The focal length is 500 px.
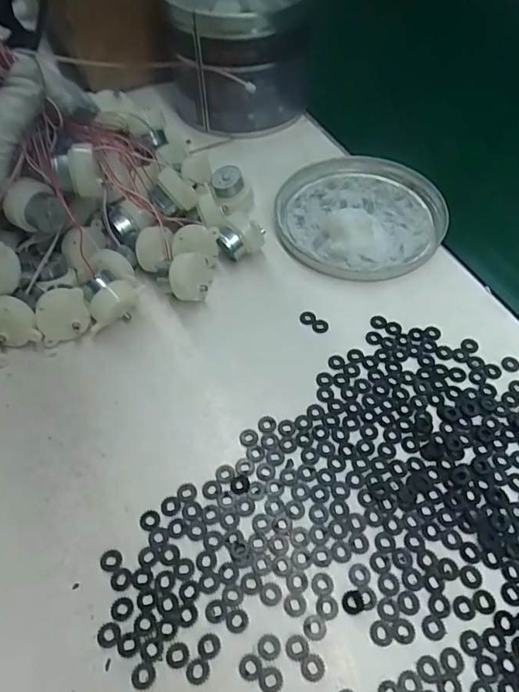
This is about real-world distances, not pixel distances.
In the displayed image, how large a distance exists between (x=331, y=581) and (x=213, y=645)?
62 millimetres

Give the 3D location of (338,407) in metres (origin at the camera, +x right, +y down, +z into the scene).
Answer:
(0.047, 0.037, 0.298)

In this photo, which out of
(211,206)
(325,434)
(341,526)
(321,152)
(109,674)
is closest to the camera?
(109,674)

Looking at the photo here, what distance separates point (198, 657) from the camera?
22.7 cm

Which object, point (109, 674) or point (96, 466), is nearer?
point (109, 674)

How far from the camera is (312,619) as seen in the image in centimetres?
23.4

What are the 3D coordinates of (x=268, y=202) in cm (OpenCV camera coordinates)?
(0.7, -11.3, 39.4)

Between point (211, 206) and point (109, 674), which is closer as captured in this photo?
point (109, 674)

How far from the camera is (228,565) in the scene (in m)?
0.249

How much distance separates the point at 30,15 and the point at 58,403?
500 millimetres

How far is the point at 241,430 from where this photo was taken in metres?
0.290

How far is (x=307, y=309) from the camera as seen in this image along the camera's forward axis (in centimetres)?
34.0

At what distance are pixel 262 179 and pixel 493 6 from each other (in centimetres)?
44.6

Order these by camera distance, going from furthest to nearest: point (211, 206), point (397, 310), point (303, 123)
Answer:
point (303, 123), point (211, 206), point (397, 310)

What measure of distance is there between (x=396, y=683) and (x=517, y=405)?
165mm

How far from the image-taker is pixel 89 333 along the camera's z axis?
32.7 cm

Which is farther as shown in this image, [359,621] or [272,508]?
[272,508]

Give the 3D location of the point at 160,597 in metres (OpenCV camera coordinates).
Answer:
(-0.048, 0.122, 0.241)

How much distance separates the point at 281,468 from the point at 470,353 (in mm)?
144

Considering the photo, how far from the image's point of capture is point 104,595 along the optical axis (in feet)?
0.792

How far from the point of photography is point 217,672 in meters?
0.224

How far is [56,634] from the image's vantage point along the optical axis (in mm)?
232

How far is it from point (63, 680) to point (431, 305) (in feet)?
0.962
